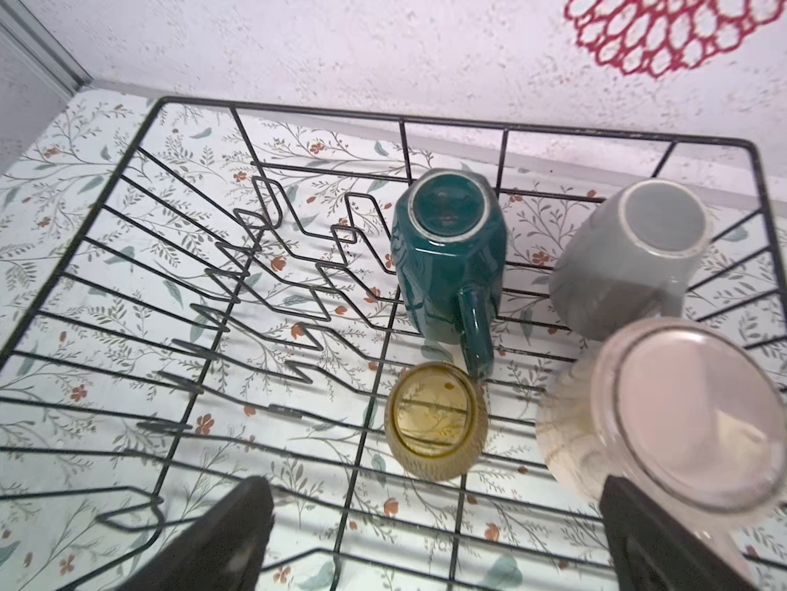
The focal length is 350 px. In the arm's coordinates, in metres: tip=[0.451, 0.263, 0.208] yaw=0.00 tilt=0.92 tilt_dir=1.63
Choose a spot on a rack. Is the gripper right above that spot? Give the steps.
Rack: pixel (279, 361)
Going straight down, the gripper lands at: (457, 487)
Offset right in the picture ~ -0.161 m
Offset up in the picture ~ 0.095 m
Picture right, in the arm's axes = (cos(yaw), sin(yaw)) = (cos(0.00), sin(0.00)) = (1.000, 0.000)
Picture up, in the arm's axes = (-sin(yaw), cos(yaw)) = (0.000, 1.000)
Move = offset right * picture right + offset up * picture up = -0.161 * (1.000, 0.000) + 0.095 * (0.000, 1.000) = (-0.161, 0.095) m
Target = tip + move = (0.451, 0.263) + (-0.161, 0.095) = (0.290, 0.358) m
Distance to move = sqrt((-0.161)**2 + 0.095**2) = 0.187 m
Lined up (within 0.02 m)? 0.187 >= 0.02, so no
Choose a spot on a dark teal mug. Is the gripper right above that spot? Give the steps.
Dark teal mug: pixel (450, 230)
Going straight down, the gripper lands at: (457, 487)
Offset right in the picture ~ 0.002 m
Offset up in the picture ~ 0.123 m
Picture right, in the arm's axes = (cos(yaw), sin(yaw)) = (cos(0.00), sin(0.00)) = (1.000, 0.000)
Picture up, in the arm's axes = (-sin(yaw), cos(yaw)) = (0.000, 1.000)
Move = offset right * picture right + offset up * picture up = 0.002 * (1.000, 0.000) + 0.123 * (0.000, 1.000) = (0.002, 0.123) m
Target = tip + move = (0.451, 0.263) + (0.002, 0.123) = (0.453, 0.386) m
Distance to move = sqrt(0.002**2 + 0.123**2) = 0.123 m
Lined up (within 0.02 m)? 0.123 >= 0.02, so no
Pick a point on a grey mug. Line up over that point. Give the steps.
Grey mug: pixel (628, 262)
Going straight down, the gripper lands at: (457, 487)
Offset right in the picture ~ 0.107 m
Offset up in the picture ~ 0.115 m
Picture right, in the arm's axes = (cos(yaw), sin(yaw)) = (cos(0.00), sin(0.00)) = (1.000, 0.000)
Picture up, in the arm's axes = (-sin(yaw), cos(yaw)) = (0.000, 1.000)
Move = offset right * picture right + offset up * picture up = 0.107 * (1.000, 0.000) + 0.115 * (0.000, 1.000) = (0.107, 0.115) m
Target = tip + move = (0.451, 0.263) + (0.107, 0.115) = (0.558, 0.378) m
Distance to move = sqrt(0.107**2 + 0.115**2) = 0.157 m
Lined up before the move (within 0.02 m)? 0.157 >= 0.02, so no
